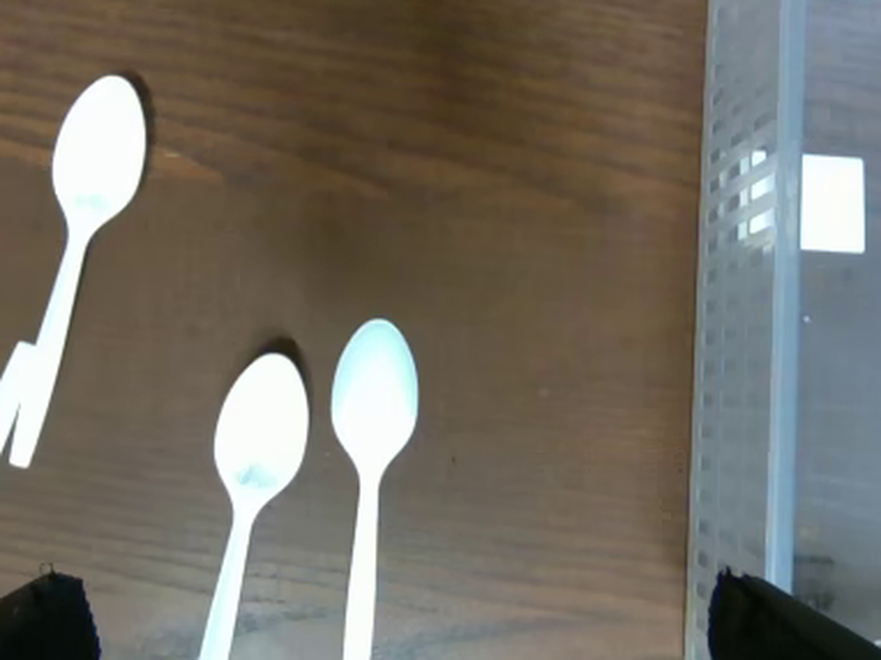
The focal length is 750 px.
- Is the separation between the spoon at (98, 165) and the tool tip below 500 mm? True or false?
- True.
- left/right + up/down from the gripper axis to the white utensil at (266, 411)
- 52 mm left, 89 mm down.
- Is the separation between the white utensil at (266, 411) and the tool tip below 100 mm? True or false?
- False.
